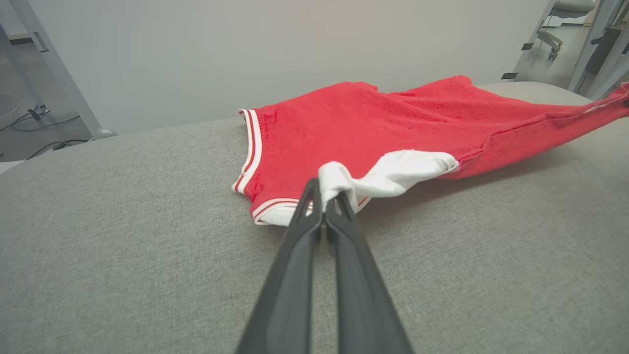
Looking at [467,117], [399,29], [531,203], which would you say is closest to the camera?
[531,203]

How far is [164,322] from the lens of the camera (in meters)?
0.155

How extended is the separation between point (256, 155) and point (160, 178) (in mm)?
104

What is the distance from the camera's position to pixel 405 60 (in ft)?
2.032

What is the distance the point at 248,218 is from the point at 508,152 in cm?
27.0

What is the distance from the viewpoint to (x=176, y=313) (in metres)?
0.158

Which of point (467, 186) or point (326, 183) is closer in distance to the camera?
point (326, 183)

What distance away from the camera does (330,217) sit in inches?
3.17

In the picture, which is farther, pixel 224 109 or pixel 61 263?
pixel 224 109

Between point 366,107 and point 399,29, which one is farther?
point 399,29

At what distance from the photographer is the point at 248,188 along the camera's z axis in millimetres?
236

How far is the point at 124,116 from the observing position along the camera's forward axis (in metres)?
0.544

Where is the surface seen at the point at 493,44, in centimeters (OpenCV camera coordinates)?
(50.6, -35.0, 65.7)

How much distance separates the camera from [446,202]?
23.2cm

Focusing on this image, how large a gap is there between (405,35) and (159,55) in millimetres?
555

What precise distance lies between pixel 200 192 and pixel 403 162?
19.3 centimetres

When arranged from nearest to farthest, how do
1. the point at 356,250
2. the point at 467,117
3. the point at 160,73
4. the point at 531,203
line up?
the point at 356,250
the point at 531,203
the point at 467,117
the point at 160,73

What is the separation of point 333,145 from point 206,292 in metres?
0.195

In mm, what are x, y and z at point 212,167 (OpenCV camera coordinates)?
(-114, 0, 267)

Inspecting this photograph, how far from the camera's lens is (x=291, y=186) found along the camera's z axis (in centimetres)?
22.8

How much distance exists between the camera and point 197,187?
0.800ft

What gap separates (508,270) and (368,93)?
0.280 metres

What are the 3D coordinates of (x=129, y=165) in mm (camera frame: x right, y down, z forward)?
(-217, -2, 273)
